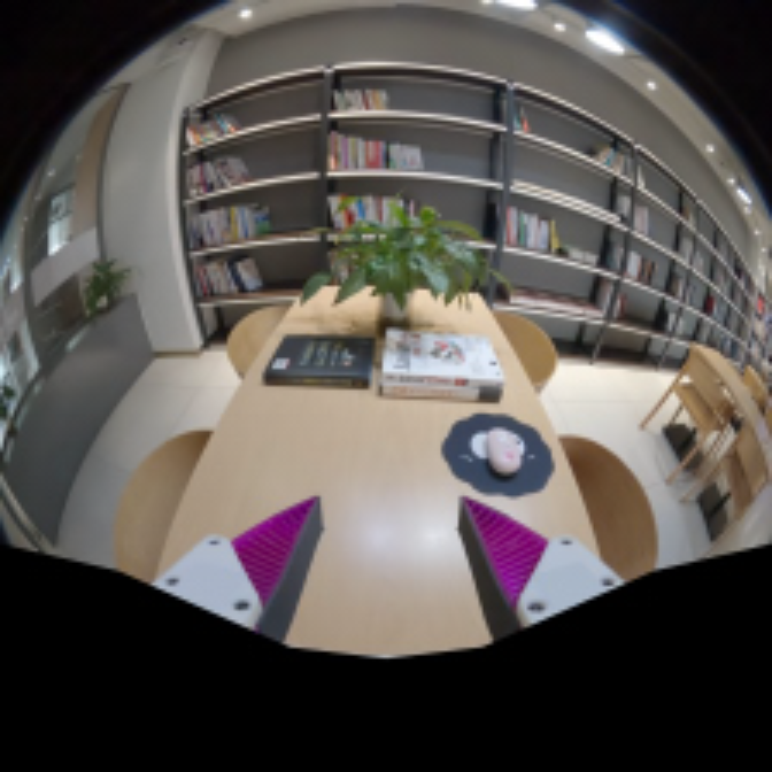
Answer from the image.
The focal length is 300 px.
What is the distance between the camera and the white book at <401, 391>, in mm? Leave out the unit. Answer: 635
